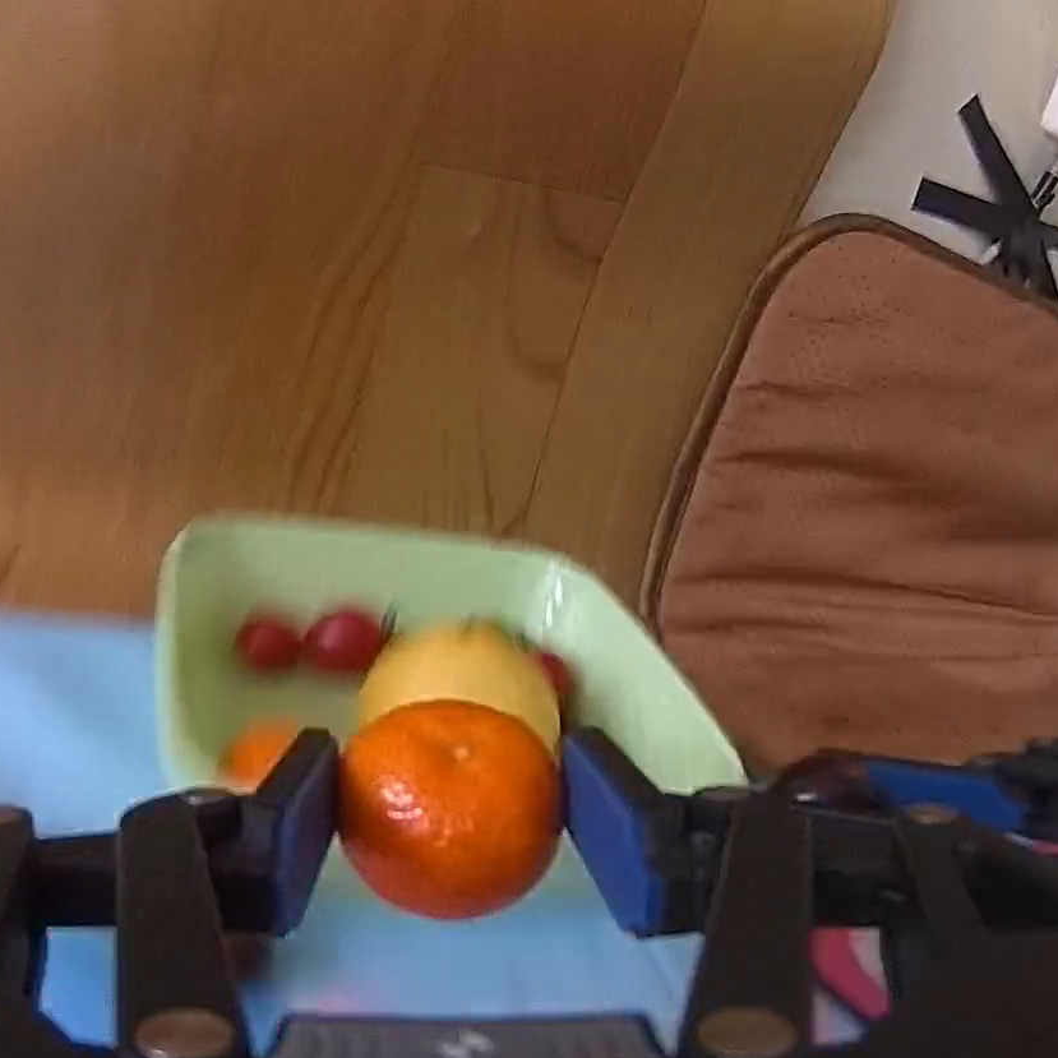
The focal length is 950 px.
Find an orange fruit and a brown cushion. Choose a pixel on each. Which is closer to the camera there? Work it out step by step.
Orange fruit: pixel (451, 790), depth: about 14.1 cm
Brown cushion: pixel (911, 451), depth: about 46.3 cm
Depths: 14.1 < 46.3
Closer: orange fruit
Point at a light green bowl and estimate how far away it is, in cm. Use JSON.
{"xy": [231, 566], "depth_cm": 35.2}
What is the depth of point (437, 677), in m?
0.286
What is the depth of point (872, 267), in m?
0.413
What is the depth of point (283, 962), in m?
0.235
